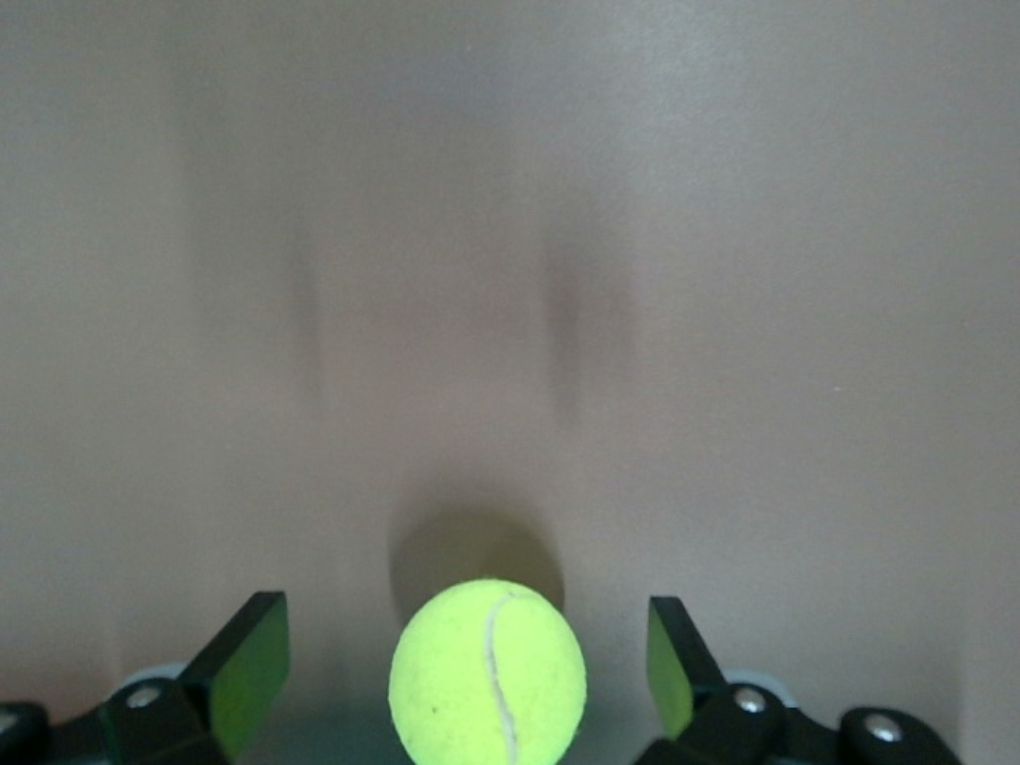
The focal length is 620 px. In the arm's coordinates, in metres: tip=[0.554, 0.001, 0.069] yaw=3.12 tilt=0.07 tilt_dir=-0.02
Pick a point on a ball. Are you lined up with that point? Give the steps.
Ball: at (486, 674)
Going straight down, the gripper lands at: (497, 521)
Error right in the picture ≈ 0.002 m
Error up in the picture ≈ -0.026 m
Picture right, in the arm's axes = (cos(yaw), sin(yaw)) = (cos(3.12), sin(3.12)) = (-1.000, 0.022)
Picture up, in the arm's axes = (-sin(yaw), cos(yaw)) = (-0.022, -1.000)
Move = error right · picture right + error up · picture up = 0.002 · (-1.000, 0.022) + (-0.026) · (-0.022, -1.000) = (-0.001, 0.026) m
Goal = tip + move = (0.554, 0.001) + (-0.001, 0.026) = (0.553, 0.027) m
Length of the move = √((-0.001)² + 0.026²) = 0.026 m
Lined up (within 0.02 m)? 0.026 ≥ 0.02, so no
